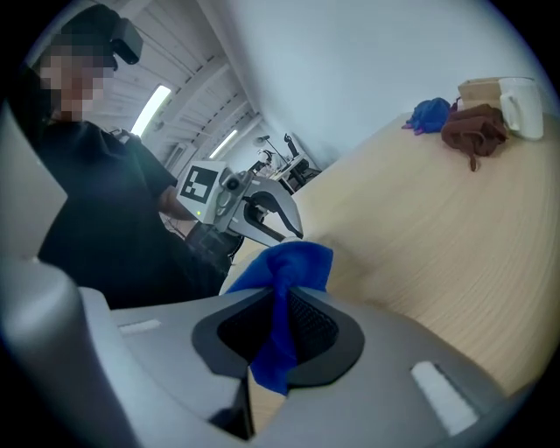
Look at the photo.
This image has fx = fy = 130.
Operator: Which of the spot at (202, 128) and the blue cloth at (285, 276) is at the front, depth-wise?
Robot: The blue cloth at (285, 276)
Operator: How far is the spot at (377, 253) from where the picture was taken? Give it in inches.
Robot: 5.8 inches
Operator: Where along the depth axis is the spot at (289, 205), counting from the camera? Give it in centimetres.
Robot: 17.6 centimetres
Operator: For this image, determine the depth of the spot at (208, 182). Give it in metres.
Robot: 0.170 metres
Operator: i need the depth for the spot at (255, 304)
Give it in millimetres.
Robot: 78 millimetres
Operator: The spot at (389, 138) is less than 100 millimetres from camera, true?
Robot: No
